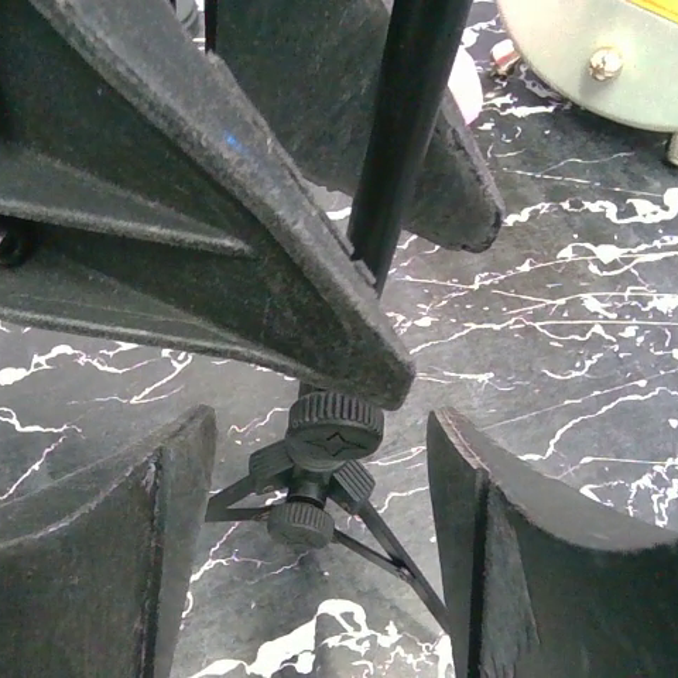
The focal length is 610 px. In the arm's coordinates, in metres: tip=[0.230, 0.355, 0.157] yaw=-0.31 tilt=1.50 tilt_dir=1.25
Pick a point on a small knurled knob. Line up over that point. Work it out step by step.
Small knurled knob: pixel (301, 526)
Spot straight below the gripper: (301, 506)
Gap right in the image ≈ 0.000 m
Gap up in the image ≈ -0.005 m
Image right, in the arm's axes = (cos(yaw), sin(yaw)) = (cos(-0.31), sin(-0.31)) = (0.952, -0.305)
Image up, in the arm's axes = (-sin(yaw), cos(yaw)) = (0.305, 0.952)
Move = gap right × image right + gap up × image up = 0.000 × (0.952, -0.305) + (-0.005) × (0.305, 0.952) = (-0.002, -0.005) m
New position = tip + move = (0.230, 0.355) + (-0.002, -0.005) = (0.228, 0.350) m
Length of the move = √((-0.002)² + (-0.005)²) = 0.005 m
Lined up before moving (within 0.02 m)? 0.005 < 0.02, so yes
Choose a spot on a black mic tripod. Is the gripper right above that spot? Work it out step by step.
Black mic tripod: pixel (310, 465)
Spot straight below the gripper: (301, 506)
Gap right in the image ≈ 0.001 m
Gap up in the image ≈ 0.009 m
Image right, in the arm's axes = (cos(yaw), sin(yaw)) = (cos(-0.31), sin(-0.31)) = (0.952, -0.305)
Image up, in the arm's axes = (-sin(yaw), cos(yaw)) = (0.305, 0.952)
Move = gap right × image right + gap up × image up = 0.001 × (0.952, -0.305) + 0.009 × (0.305, 0.952) = (0.004, 0.008) m
New position = tip + move = (0.230, 0.355) + (0.004, 0.008) = (0.234, 0.363) m
Length of the move = √(0.004² + 0.008²) = 0.009 m
Lined up (within 0.02 m)? 0.009 < 0.02, so yes
